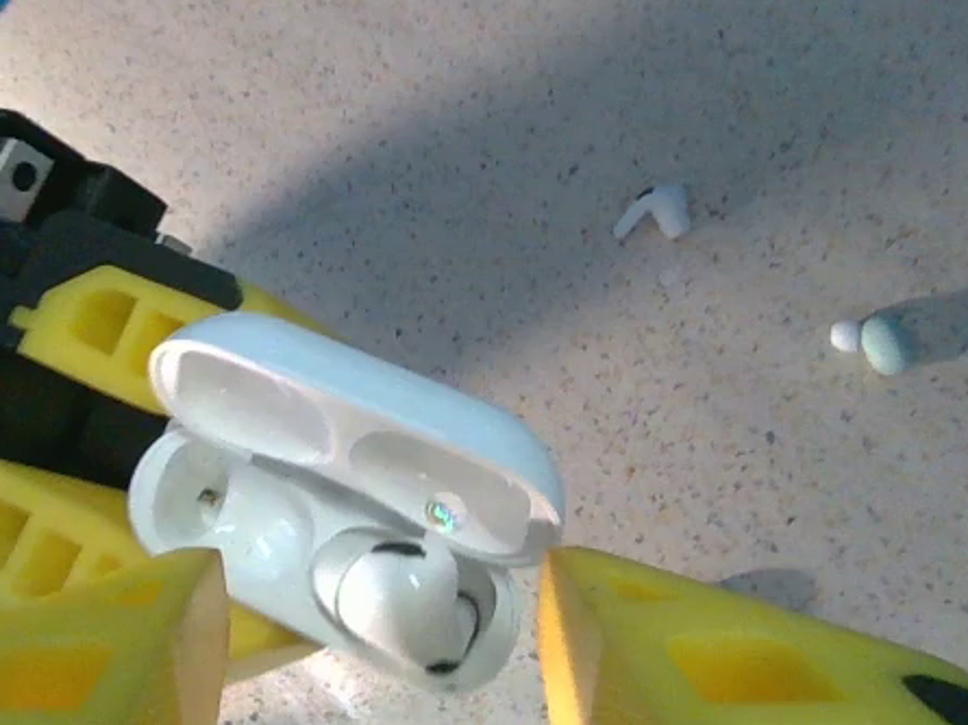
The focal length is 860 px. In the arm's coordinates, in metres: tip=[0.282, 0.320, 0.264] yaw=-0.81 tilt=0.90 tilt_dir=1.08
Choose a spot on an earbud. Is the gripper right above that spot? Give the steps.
Earbud: at (401, 604)
Going straight down, the gripper lands at: (441, 594)
Error right in the picture ~ -0.004 m
Error up in the picture ~ -0.002 m
Picture right, in the arm's axes = (cos(yaw), sin(yaw)) = (cos(-0.81), sin(-0.81)) = (0.689, -0.724)
Picture up, in the arm's axes = (-sin(yaw), cos(yaw)) = (0.724, 0.689)
Move = error right * picture right + error up * picture up = -0.004 * (0.689, -0.724) + (-0.002) * (0.724, 0.689) = (-0.004, 0.002) m
New position = tip + move = (0.282, 0.320) + (-0.004, 0.002) = (0.278, 0.322) m
Length of the move = sqrt((-0.004)**2 + 0.002**2) = 0.004 m
Lined up (within 0.02 m)? 0.004 < 0.02, so yes
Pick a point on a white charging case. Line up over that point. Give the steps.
White charging case: at (305, 445)
Going straight down, the gripper lands at: (441, 594)
Error right in the picture ~ -0.016 m
Error up in the picture ~ 0.019 m
Picture right, in the arm's axes = (cos(yaw), sin(yaw)) = (cos(-0.81), sin(-0.81)) = (0.689, -0.724)
Picture up, in the arm's axes = (-sin(yaw), cos(yaw)) = (0.724, 0.689)
Move = error right * picture right + error up * picture up = -0.016 * (0.689, -0.724) + 0.019 * (0.724, 0.689) = (0.003, 0.025) m
New position = tip + move = (0.282, 0.320) + (0.003, 0.025) = (0.285, 0.345) m
Length of the move = sqrt(0.003**2 + 0.025**2) = 0.025 m
Lined up already (within 0.02 m)? 0.025 >= 0.02, so no
